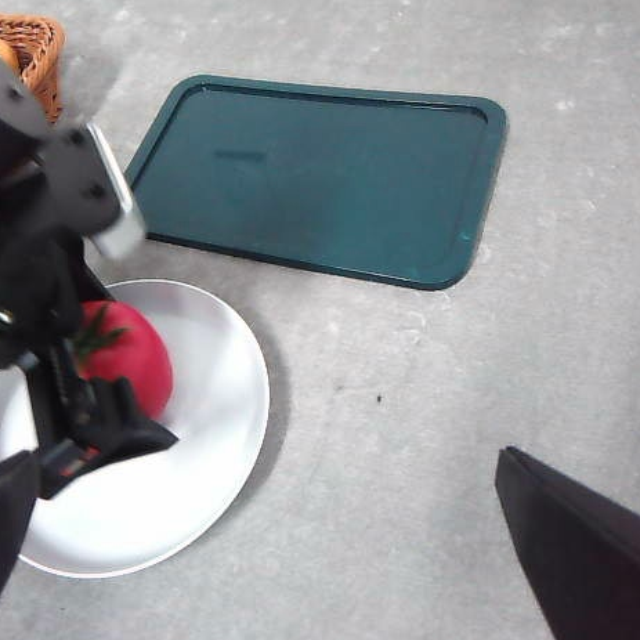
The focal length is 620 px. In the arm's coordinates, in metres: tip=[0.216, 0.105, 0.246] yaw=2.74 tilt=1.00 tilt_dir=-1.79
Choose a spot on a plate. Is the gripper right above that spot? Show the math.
Plate: at (137, 510)
Where the gripper would land: (386, 636)
Gap right in the picture ≈ -0.132 m
Gap up in the picture ≈ 0.065 m
Picture right, in the arm's axes = (cos(yaw), sin(yaw)) = (cos(2.74), sin(2.74)) = (-0.920, 0.391)
Picture up, in the arm's axes = (-sin(yaw), cos(yaw)) = (-0.391, -0.920)
Move = gap right * picture right + gap up * picture up = -0.132 * (-0.920, 0.391) + 0.065 * (-0.391, -0.920) = (0.096, -0.111) m
Goal = tip + move = (0.216, 0.105) + (0.096, -0.111) = (0.312, -0.006) m
Distance to move = sqrt(0.096^2 + (-0.111)^2) = 0.147 m
Lined up (within 0.02 m)? 0.147 >= 0.02, so no
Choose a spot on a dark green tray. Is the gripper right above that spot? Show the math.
Dark green tray: at (340, 181)
Where the gripper would land: (386, 636)
Gap right in the picture ≈ -0.001 m
Gap up in the picture ≈ 0.290 m
Picture right, in the arm's axes = (cos(yaw), sin(yaw)) = (cos(2.74), sin(2.74)) = (-0.920, 0.391)
Picture up, in the arm's axes = (-sin(yaw), cos(yaw)) = (-0.391, -0.920)
Move = gap right * picture right + gap up * picture up = -0.001 * (-0.920, 0.391) + 0.290 * (-0.391, -0.920) = (-0.112, -0.267) m
Goal = tip + move = (0.216, 0.105) + (-0.112, -0.267) = (0.104, -0.162) m
Distance to move = sqrt((-0.112)^2 + (-0.267)^2) = 0.290 m
Lined up (within 0.02 m)? 0.290 >= 0.02, so no
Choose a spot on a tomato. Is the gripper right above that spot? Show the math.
Tomato: at (119, 344)
Where the gripper would land: (386, 636)
Gap right in the picture ≈ -0.114 m
Gap up in the picture ≈ 0.125 m
Picture right, in the arm's axes = (cos(yaw), sin(yaw)) = (cos(2.74), sin(2.74)) = (-0.920, 0.391)
Picture up, in the arm's axes = (-sin(yaw), cos(yaw)) = (-0.391, -0.920)
Move = gap right * picture right + gap up * picture up = -0.114 * (-0.920, 0.391) + 0.125 * (-0.391, -0.920) = (0.056, -0.160) m
Goal = tip + move = (0.216, 0.105) + (0.056, -0.160) = (0.272, -0.055) m
Distance to move = sqrt(0.056^2 + (-0.160)^2) = 0.170 m
Lined up (within 0.02 m)? 0.170 >= 0.02, so no
